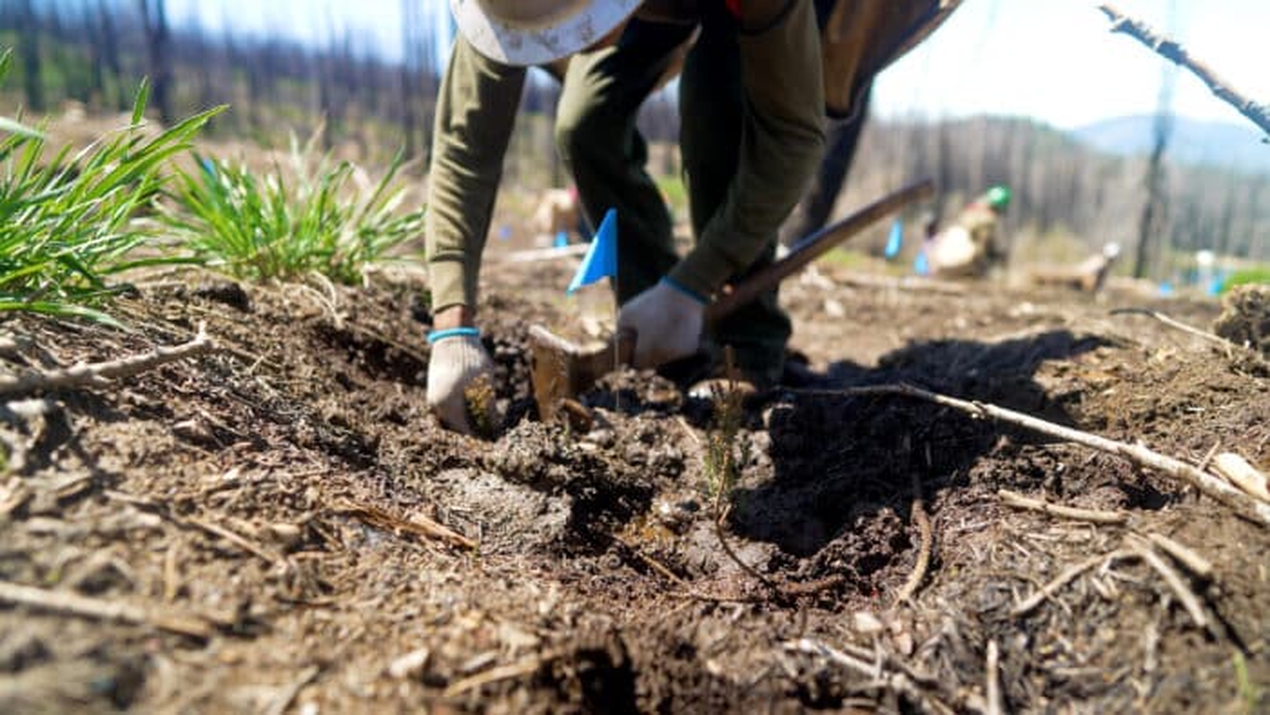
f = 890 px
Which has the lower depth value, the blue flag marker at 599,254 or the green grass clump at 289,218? The blue flag marker.
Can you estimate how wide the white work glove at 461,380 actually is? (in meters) 0.097m.
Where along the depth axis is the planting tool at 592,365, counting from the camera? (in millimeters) 1452mm.
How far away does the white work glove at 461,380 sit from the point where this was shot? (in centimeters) 132.7cm.
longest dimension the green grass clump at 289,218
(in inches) 19.2in.
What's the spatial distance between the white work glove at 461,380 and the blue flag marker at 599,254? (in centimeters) 28.3cm.
